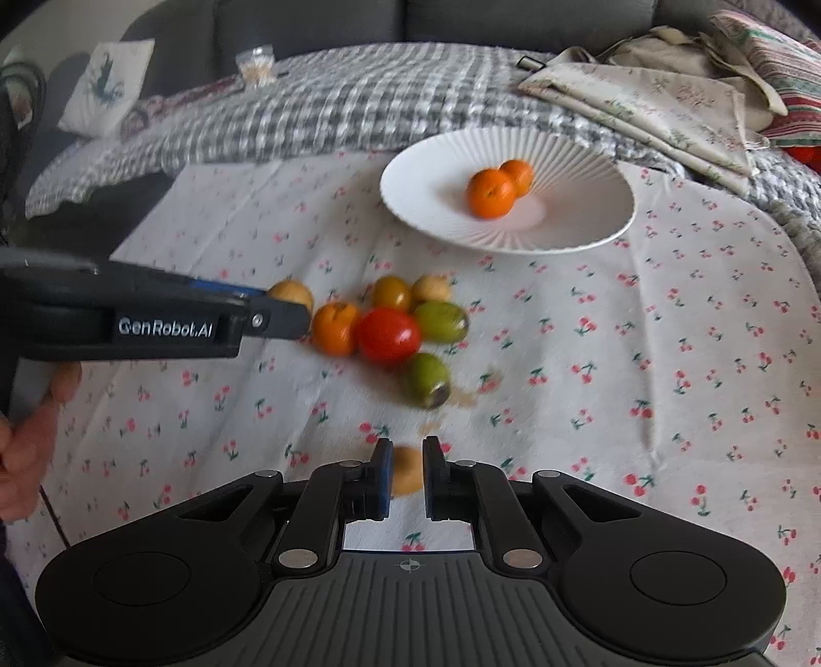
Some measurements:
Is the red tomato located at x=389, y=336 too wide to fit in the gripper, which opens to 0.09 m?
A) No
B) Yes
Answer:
A
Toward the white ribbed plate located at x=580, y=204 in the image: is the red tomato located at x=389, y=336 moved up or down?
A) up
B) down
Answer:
A
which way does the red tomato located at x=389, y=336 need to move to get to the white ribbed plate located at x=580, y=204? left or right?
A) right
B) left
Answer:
A
